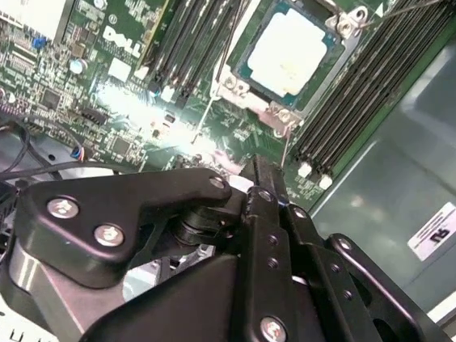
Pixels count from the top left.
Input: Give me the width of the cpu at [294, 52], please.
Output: approx. 4.4 centimetres
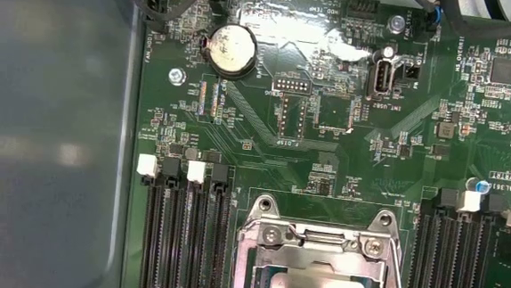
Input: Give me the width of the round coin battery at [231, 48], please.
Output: approx. 2.4 centimetres
